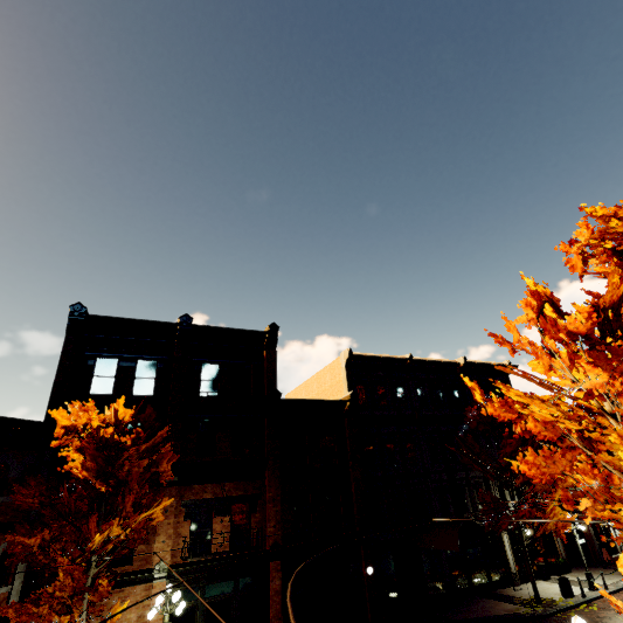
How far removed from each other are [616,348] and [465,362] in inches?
876

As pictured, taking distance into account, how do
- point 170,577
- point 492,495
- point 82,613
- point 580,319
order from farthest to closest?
point 492,495 > point 170,577 > point 82,613 > point 580,319

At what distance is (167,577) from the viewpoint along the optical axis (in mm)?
16454

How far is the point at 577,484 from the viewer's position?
7.26 meters

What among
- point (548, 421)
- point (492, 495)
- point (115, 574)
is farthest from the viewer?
point (492, 495)

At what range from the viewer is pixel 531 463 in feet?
24.7

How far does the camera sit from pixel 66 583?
502 inches

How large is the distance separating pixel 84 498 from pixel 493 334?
15.2 m

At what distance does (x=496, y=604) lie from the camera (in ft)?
66.4

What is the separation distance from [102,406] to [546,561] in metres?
28.8

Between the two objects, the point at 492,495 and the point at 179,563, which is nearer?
the point at 179,563

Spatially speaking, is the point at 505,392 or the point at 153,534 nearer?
the point at 505,392

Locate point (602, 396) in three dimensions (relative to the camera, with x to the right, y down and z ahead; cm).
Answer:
(618, 180, 770)

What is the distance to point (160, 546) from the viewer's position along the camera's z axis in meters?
16.8

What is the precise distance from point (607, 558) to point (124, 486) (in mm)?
33822

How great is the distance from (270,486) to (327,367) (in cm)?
992

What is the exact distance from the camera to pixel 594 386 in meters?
7.61

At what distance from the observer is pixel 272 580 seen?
17.8 meters

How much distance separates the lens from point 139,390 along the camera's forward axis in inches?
762

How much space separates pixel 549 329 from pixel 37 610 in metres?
16.4

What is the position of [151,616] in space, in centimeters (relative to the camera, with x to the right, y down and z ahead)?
(-538, 1032, 1344)

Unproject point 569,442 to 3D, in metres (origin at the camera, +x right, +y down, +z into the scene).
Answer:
(5.84, 2.94, 8.28)

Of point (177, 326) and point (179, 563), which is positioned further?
point (177, 326)
